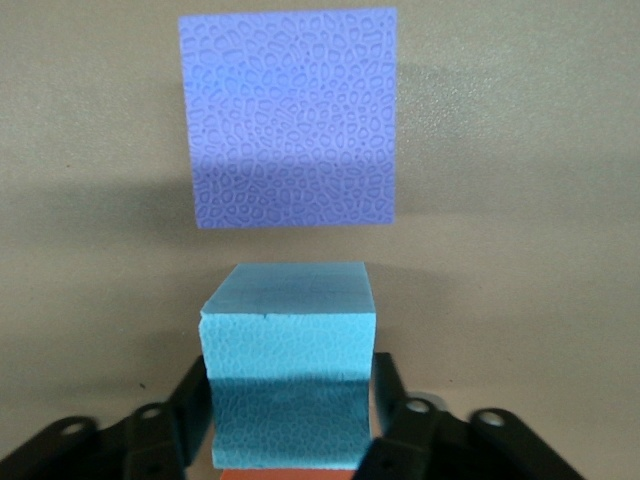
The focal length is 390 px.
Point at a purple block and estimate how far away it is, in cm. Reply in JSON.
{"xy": [290, 118], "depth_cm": 10.2}
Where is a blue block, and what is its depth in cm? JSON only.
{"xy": [288, 375], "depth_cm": 12.8}
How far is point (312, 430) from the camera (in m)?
0.132
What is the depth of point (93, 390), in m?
0.190
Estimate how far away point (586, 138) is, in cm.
15.9
